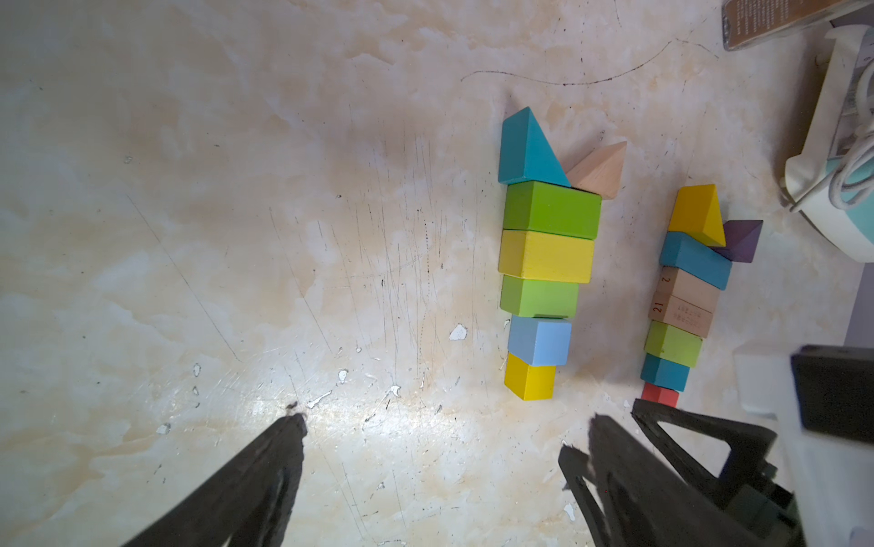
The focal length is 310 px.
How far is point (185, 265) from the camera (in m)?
0.154
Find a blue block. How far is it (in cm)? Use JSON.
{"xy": [529, 162], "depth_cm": 19.1}
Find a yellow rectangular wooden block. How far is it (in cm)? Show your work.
Position in the image: (547, 257)
Edge pixels: (500, 251), (592, 263)
Size in pixels = sqrt((592 - 500)**2 + (263 - 251)**2) = 93 px
Physical size ~ 6.6 cm
Depth = focal length * physical size / size in pixels = 310 * 6.6 / 93 = 22.0 cm
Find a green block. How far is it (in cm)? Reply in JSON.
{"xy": [544, 208], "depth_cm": 19.8}
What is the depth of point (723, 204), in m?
0.323
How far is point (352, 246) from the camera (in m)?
0.184
